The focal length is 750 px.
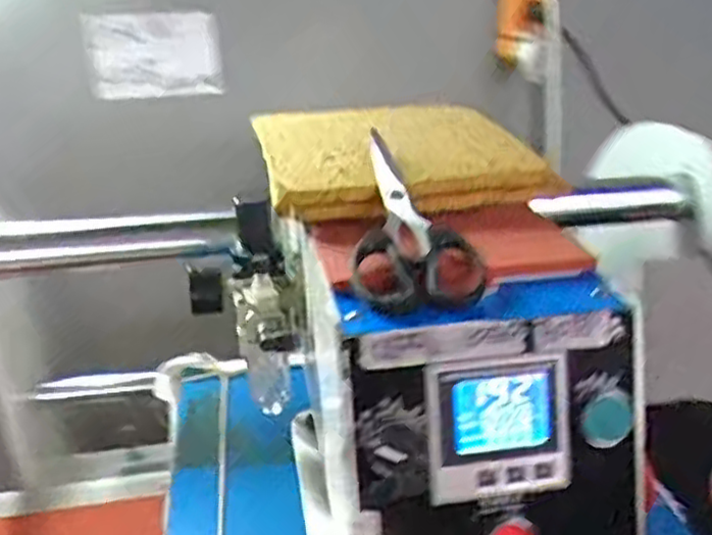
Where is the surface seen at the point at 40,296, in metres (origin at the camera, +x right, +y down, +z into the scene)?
(-0.428, 0.039, 1.018)

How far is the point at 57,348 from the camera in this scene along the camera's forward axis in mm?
1045

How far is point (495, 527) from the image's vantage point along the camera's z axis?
1.251 feet

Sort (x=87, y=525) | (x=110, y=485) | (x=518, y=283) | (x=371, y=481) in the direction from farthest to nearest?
1. (x=110, y=485)
2. (x=87, y=525)
3. (x=518, y=283)
4. (x=371, y=481)

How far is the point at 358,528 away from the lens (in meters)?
0.375

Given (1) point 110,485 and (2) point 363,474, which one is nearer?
(2) point 363,474

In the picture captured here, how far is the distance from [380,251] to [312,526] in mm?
209

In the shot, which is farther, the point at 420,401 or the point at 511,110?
the point at 511,110

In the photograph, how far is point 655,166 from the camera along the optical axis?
81.0 centimetres

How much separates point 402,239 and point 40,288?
73.7cm

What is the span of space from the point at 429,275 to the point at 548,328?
0.066 m

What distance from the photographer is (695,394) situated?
1084 mm

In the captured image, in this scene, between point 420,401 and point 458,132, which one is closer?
point 420,401

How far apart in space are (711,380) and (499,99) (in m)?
0.493

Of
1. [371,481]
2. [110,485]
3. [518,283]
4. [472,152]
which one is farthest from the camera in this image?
[110,485]

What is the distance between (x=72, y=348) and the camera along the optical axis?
1.042m

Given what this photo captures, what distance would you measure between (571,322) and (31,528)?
0.663 metres

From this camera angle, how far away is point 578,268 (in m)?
0.422

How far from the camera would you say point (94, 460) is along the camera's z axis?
103.7cm

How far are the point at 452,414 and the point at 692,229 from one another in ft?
1.737

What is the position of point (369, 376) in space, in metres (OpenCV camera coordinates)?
(0.007, 0.053, 0.367)

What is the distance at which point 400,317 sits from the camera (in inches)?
15.15

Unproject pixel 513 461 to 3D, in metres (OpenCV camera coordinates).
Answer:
(0.081, 0.099, 0.383)
